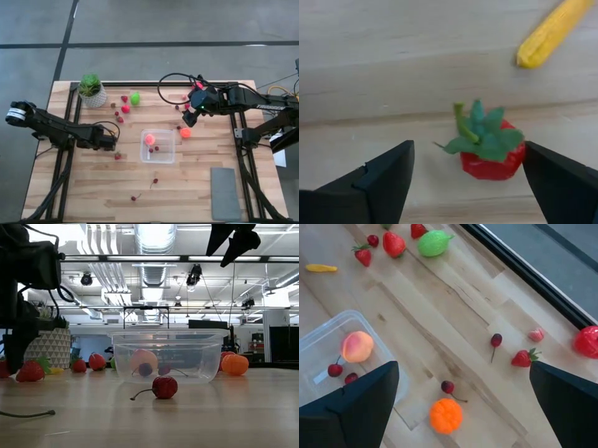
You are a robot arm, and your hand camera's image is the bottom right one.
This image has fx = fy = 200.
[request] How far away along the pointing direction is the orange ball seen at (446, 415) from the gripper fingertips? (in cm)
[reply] 15.1
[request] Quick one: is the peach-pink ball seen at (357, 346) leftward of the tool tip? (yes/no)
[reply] yes
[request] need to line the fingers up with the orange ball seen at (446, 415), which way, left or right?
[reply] left
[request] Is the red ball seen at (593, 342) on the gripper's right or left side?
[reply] right
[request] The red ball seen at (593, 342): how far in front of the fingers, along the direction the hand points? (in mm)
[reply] 218
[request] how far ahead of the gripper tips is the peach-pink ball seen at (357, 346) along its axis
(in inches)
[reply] 8.2
